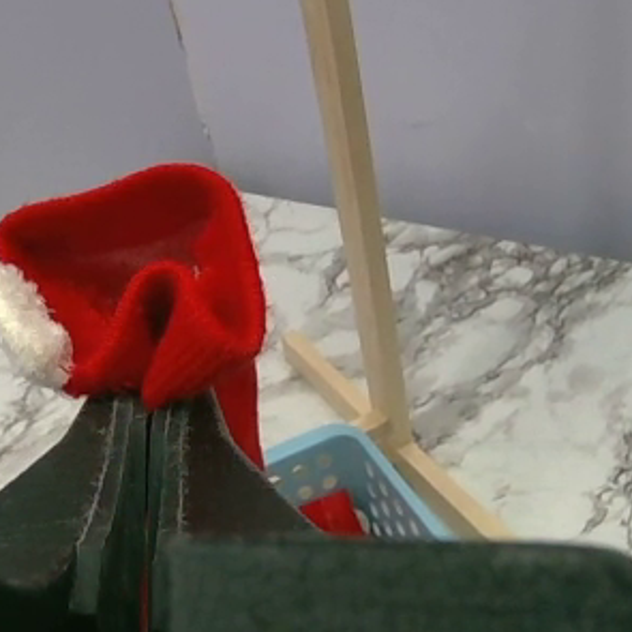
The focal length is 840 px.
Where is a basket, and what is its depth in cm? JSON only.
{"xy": [330, 457], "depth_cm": 45.1}
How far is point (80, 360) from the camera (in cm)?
13.3
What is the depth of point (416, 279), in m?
0.69
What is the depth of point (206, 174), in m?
0.14
